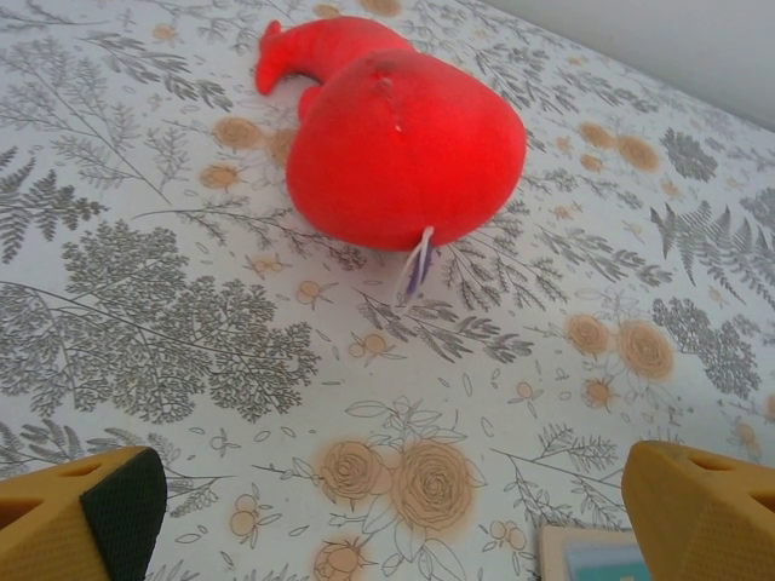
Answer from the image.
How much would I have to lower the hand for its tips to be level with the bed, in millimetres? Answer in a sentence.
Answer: The tips are 143 mm up.
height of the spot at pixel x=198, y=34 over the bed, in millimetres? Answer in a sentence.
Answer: It's 0 mm up.
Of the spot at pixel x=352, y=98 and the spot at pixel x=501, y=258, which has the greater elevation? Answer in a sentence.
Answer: It's the spot at pixel x=352, y=98.
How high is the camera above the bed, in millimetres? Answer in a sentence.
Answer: It's 238 mm up.
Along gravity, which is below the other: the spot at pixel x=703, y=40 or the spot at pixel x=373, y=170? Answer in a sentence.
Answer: The spot at pixel x=703, y=40 is lower.
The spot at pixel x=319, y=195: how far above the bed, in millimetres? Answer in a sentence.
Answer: Its height is 48 mm.
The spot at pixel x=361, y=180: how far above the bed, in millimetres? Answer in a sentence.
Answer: Its height is 70 mm.
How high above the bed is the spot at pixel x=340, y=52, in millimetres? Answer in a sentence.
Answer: It's 51 mm up.
